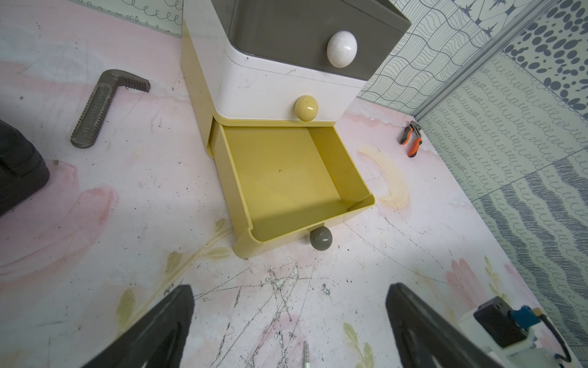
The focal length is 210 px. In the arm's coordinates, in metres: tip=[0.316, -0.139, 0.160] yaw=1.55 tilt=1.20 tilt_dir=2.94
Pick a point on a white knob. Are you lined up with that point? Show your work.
White knob: pixel (341, 47)
Spot straight below the gripper: (228, 330)
Error right in the picture ≈ 0.032 m
Error up in the picture ≈ 0.188 m
Picture right, in the arm's axes = (cos(yaw), sin(yaw)) = (cos(1.55), sin(1.55)) = (0.021, 1.000)
Picture up, in the arm's axes = (-sin(yaw), cos(yaw)) = (-1.000, 0.021)
Move = error right × picture right + error up × picture up = 0.032 × (0.021, 1.000) + 0.188 × (-1.000, 0.021) = (-0.187, 0.036) m
New position = tip + move = (0.316, -0.139) + (-0.187, 0.036) = (0.129, -0.103) m
Distance to move = √((-0.187)² + 0.036²) = 0.190 m
Lined up (within 0.02 m)? 0.190 ≥ 0.02, so no
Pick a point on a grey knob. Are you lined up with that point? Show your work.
Grey knob: pixel (321, 236)
Spot straight below the gripper: (228, 330)
Error right in the picture ≈ 0.088 m
Error up in the picture ≈ 0.088 m
Picture right, in the arm's axes = (cos(yaw), sin(yaw)) = (cos(1.55), sin(1.55)) = (0.021, 1.000)
Picture up, in the arm's axes = (-sin(yaw), cos(yaw)) = (-1.000, 0.021)
Move = error right × picture right + error up × picture up = 0.088 × (0.021, 1.000) + 0.088 × (-1.000, 0.021) = (-0.086, 0.090) m
New position = tip + move = (0.316, -0.139) + (-0.086, 0.090) = (0.230, -0.049) m
Distance to move = √((-0.086)² + 0.090²) = 0.124 m
Lined up (within 0.02 m)? 0.124 ≥ 0.02, so no
